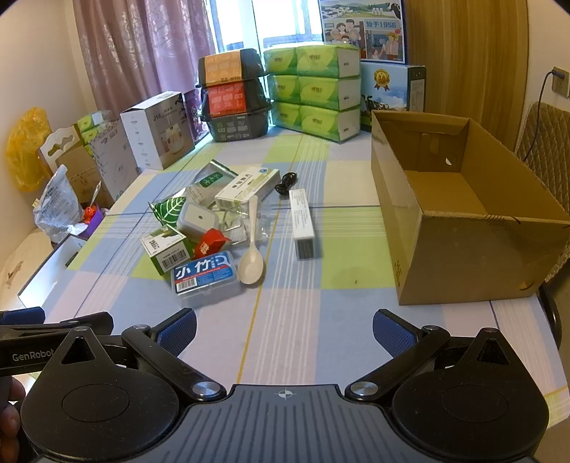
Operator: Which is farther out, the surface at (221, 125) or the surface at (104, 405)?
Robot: surface at (221, 125)
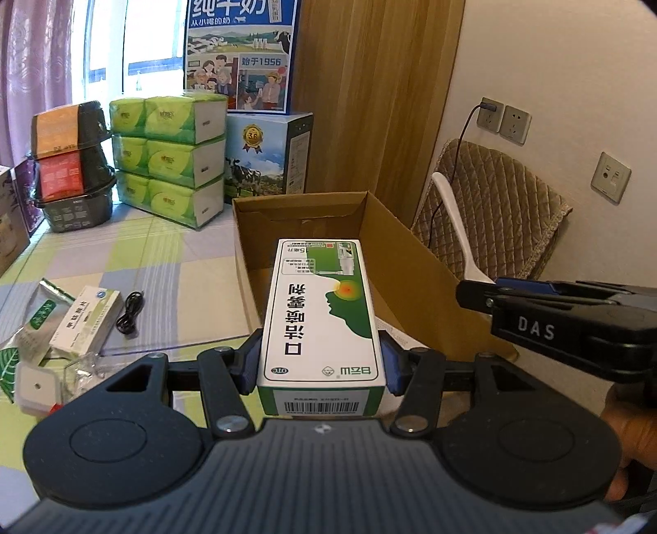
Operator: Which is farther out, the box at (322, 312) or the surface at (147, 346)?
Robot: surface at (147, 346)
